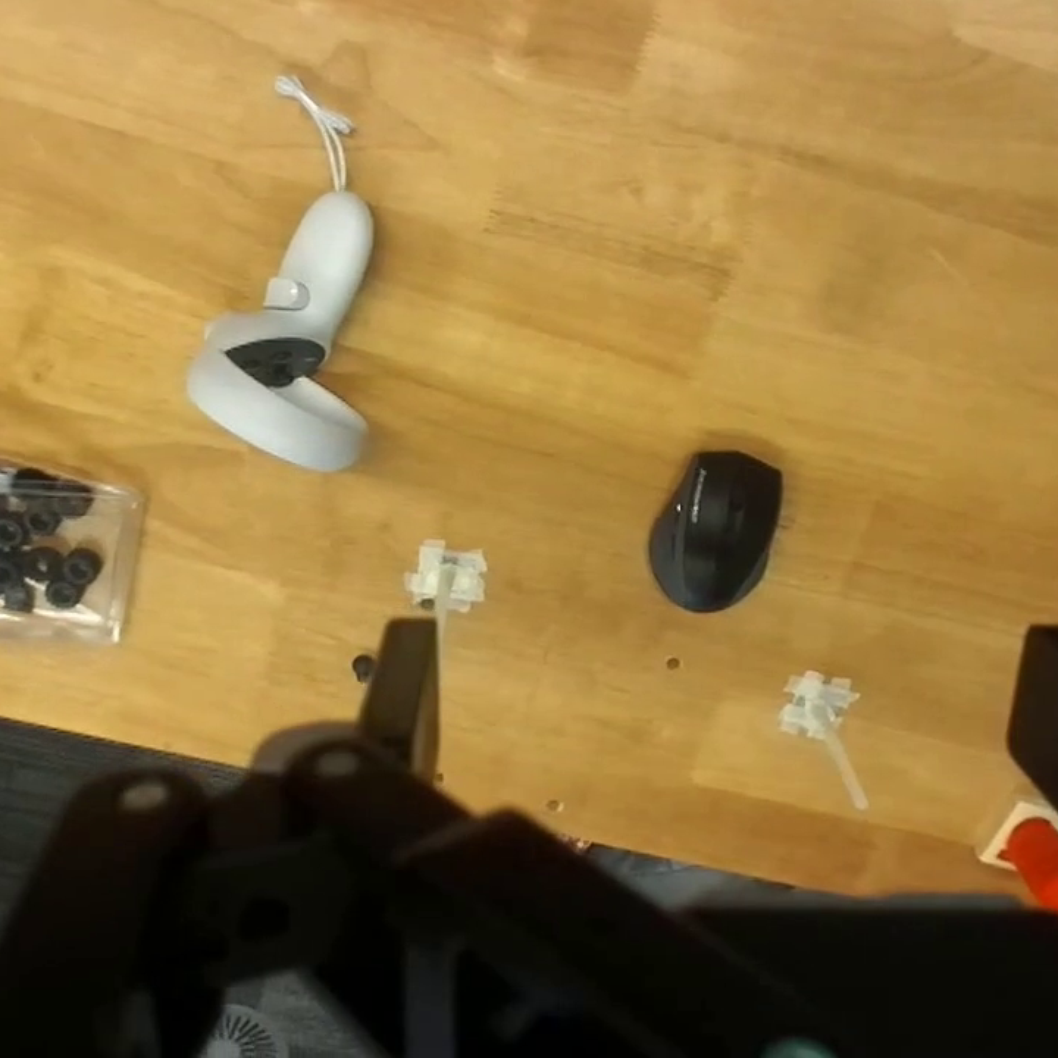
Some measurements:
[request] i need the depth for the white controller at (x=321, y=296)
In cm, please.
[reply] Looks like 54.5 cm.
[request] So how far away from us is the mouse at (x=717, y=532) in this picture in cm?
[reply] Maybe 61.3 cm.
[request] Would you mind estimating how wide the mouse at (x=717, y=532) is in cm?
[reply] 6.8 cm, roughly.
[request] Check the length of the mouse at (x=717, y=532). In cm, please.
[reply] Looks like 10.0 cm.
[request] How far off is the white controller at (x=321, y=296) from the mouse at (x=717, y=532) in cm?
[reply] Somewhere around 25.4 cm.
